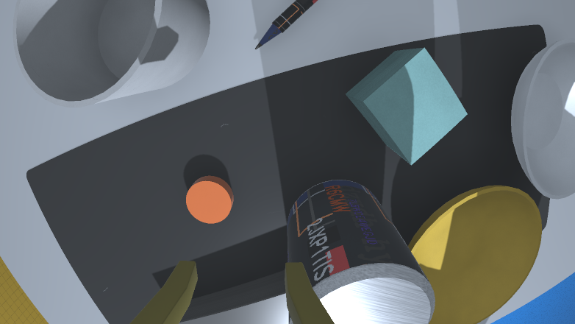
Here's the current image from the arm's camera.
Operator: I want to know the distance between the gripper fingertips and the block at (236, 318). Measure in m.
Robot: 0.140
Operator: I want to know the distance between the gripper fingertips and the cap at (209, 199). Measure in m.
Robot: 0.108
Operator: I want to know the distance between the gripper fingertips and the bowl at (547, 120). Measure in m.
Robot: 0.279
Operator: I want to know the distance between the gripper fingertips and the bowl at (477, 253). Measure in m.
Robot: 0.239
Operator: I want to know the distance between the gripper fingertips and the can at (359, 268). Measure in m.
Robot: 0.049
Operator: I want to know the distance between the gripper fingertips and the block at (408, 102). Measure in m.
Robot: 0.123
